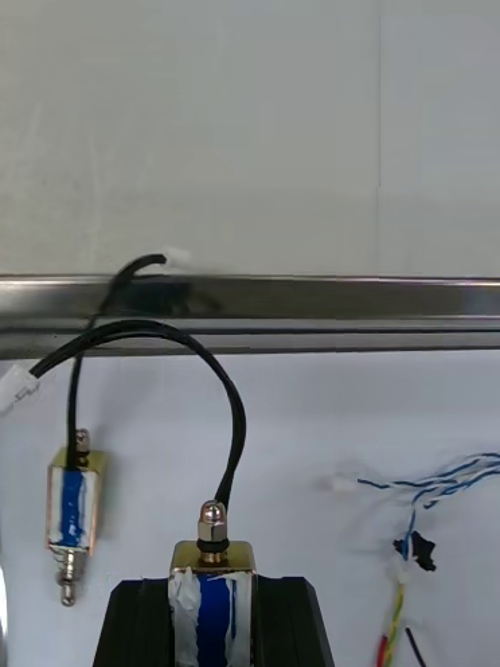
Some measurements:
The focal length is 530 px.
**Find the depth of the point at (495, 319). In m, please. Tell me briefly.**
The camera is separated from the point at (495, 319) by 0.162 m.

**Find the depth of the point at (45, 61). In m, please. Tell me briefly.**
The camera is separated from the point at (45, 61) by 0.160 m.

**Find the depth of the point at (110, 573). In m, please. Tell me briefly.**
The camera is separated from the point at (110, 573) by 0.176 m.

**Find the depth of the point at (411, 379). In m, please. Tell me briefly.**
The camera is separated from the point at (411, 379) by 0.191 m.

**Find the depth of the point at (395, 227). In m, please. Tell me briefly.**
The camera is separated from the point at (395, 227) by 0.186 m.

